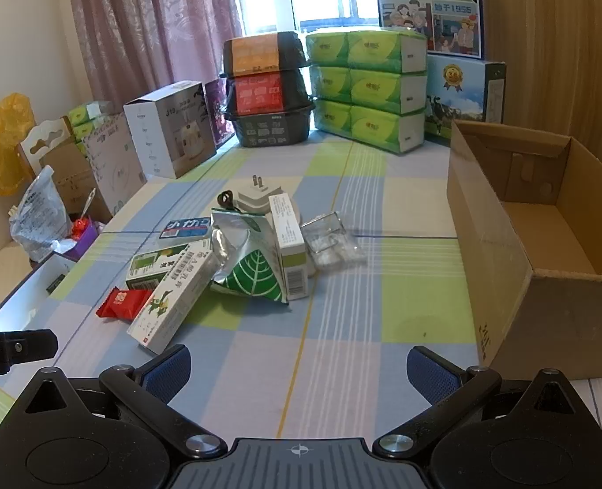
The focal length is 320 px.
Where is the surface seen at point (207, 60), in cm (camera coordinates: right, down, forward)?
(-47.3, -95.9, 147.5)

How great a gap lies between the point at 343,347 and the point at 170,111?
56.4 cm

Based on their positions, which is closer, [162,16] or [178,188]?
[178,188]

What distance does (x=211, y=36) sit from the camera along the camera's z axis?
137.5 cm

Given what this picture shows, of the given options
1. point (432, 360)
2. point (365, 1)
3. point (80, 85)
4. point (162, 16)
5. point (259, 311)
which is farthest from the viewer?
point (80, 85)

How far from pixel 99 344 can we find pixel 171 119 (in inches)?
18.39

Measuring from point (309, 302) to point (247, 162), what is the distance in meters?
0.431

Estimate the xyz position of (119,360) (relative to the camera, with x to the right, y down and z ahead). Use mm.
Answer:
(-199, 123, 306)

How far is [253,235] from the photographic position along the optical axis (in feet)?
1.277

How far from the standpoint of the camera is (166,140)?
0.615m

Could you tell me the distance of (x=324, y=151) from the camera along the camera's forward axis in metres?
0.681

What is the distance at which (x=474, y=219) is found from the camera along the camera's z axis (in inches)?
12.33

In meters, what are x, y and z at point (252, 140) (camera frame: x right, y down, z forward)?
(-0.111, -0.242, 0.737)

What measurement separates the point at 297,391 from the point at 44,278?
0.972 m

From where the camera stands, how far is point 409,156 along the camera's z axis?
62.8 cm

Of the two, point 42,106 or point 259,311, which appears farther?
point 42,106

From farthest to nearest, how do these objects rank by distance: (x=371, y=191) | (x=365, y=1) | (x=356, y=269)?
(x=365, y=1) > (x=371, y=191) > (x=356, y=269)

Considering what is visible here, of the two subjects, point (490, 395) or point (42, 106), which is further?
point (42, 106)

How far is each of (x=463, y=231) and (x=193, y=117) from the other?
57.6cm

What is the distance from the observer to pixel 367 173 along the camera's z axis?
583 millimetres

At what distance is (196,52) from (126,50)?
1.473ft

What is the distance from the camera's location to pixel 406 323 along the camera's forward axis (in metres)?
0.313

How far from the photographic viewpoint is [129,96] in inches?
64.65
